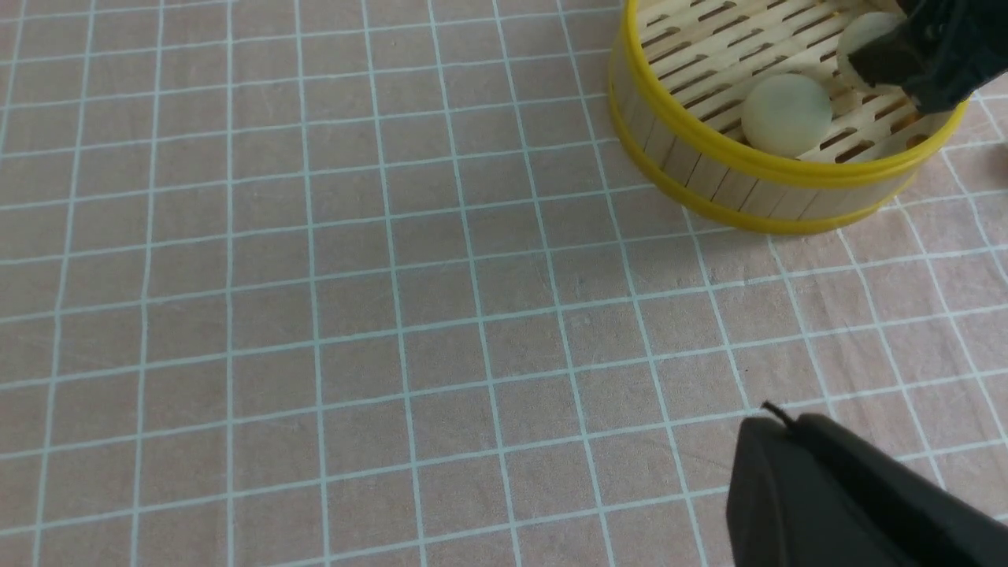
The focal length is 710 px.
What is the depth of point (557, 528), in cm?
37.6
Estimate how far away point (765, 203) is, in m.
0.434
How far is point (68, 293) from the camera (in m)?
0.413
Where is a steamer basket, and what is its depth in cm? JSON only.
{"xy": [698, 50], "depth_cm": 49.6}
